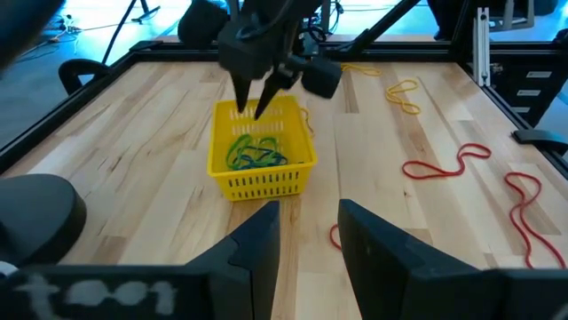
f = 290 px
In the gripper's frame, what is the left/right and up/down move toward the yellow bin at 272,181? To center the yellow bin at 272,181 on the tool axis, the gripper moves 2.5 cm to the left and 6.9 cm down.
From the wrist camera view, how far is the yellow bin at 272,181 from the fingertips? Measured at the fingertips, my distance to the yellow bin at 272,181 is 20.1 cm.
